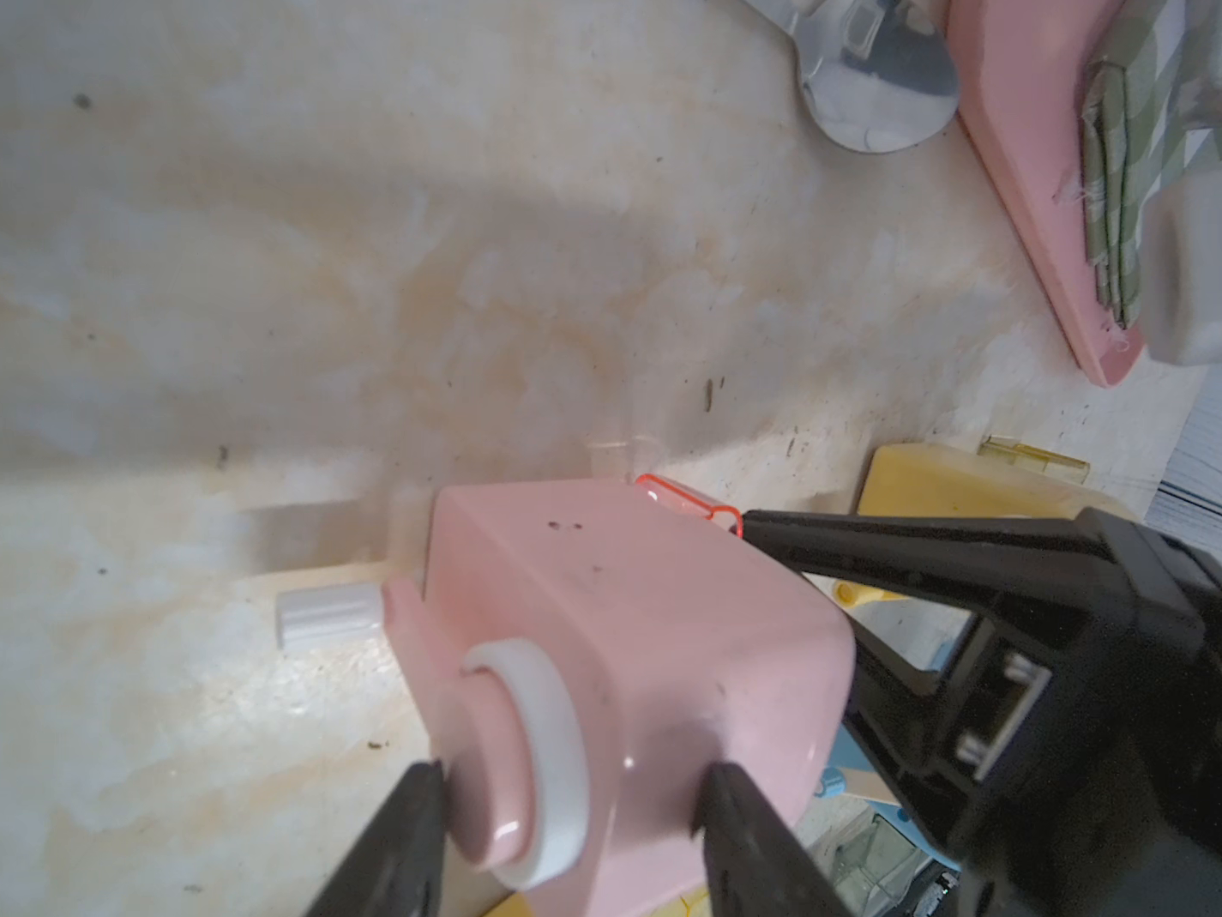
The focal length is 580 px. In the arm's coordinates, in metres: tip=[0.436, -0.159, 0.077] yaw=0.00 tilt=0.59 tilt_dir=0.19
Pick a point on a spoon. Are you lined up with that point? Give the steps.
Spoon: pixel (872, 70)
Going straight down, the gripper lands at: (548, 766)
Gap right in the picture ≈ 0.132 m
Gap up in the picture ≈ 0.113 m
Picture right, in the arm's axes = (cos(yaw), sin(yaw)) = (cos(0.00), sin(0.00)) = (1.000, 0.000)
Picture up, in the arm's axes = (-sin(yaw), cos(yaw)) = (0.000, 1.000)
Move = gap right × picture right + gap up × picture up = 0.132 × (1.000, 0.000) + 0.113 × (0.000, 1.000) = (0.132, 0.113) m
Goal = tip + move = (0.436, -0.159) + (0.132, 0.113) = (0.568, -0.046) m
Distance to move = √(0.132² + 0.113²) = 0.174 m
Lined up (within 0.02 m)? 0.174 ≥ 0.02, so no
